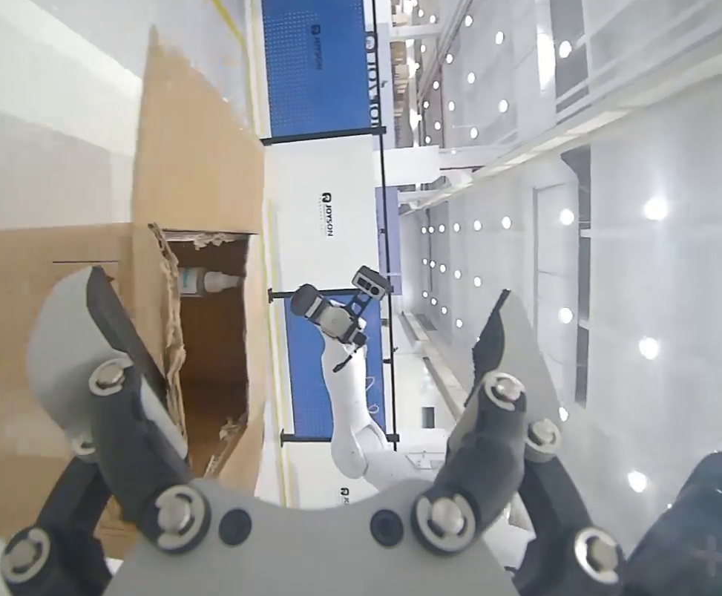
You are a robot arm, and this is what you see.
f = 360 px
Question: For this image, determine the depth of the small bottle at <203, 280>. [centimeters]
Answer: Approx. 42.5cm

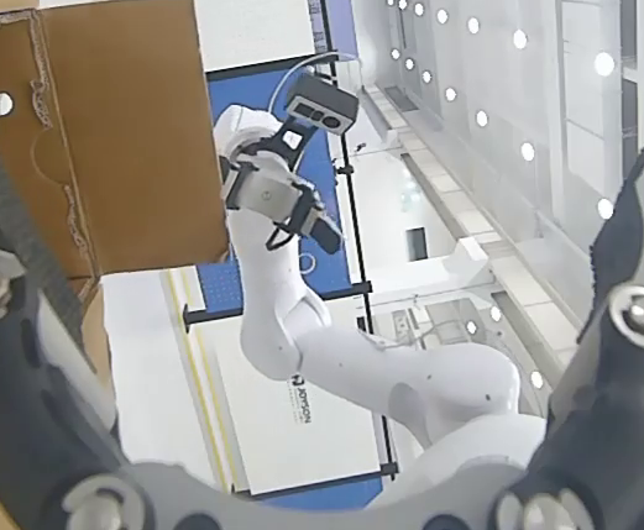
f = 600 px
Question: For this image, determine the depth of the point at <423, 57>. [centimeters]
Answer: Approx. 801.4cm

